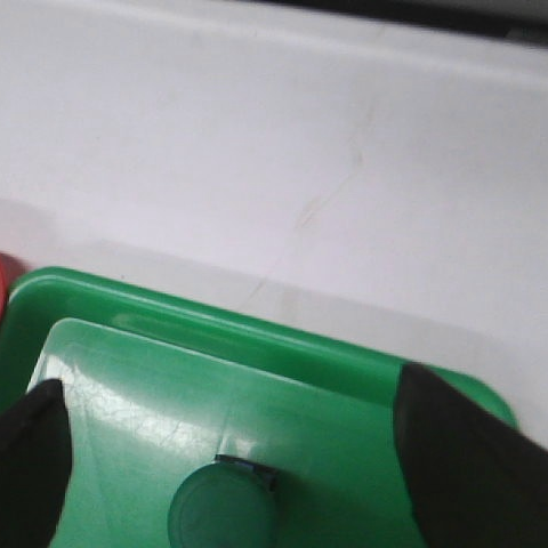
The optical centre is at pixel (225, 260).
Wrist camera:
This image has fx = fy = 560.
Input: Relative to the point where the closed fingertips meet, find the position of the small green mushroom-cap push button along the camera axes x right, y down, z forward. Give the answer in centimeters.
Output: (-0.4, 5.1, 7.6)
